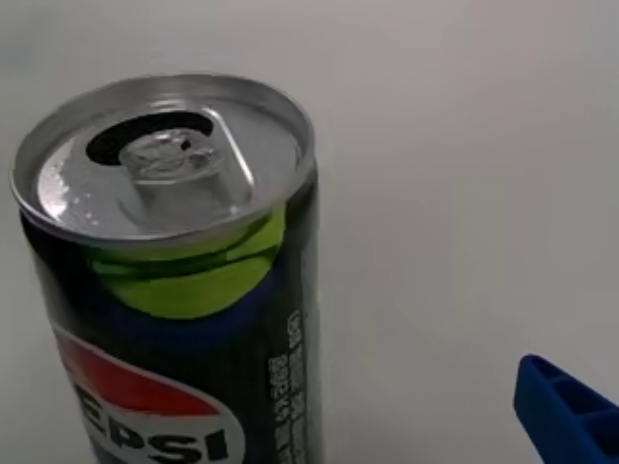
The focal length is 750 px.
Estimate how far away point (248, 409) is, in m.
0.133
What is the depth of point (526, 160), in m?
0.293
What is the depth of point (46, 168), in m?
0.130
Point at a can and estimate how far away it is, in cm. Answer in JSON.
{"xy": [176, 322], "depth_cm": 11.8}
